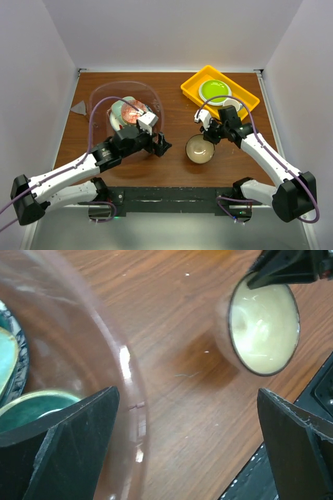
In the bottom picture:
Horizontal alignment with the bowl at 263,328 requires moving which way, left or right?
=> right
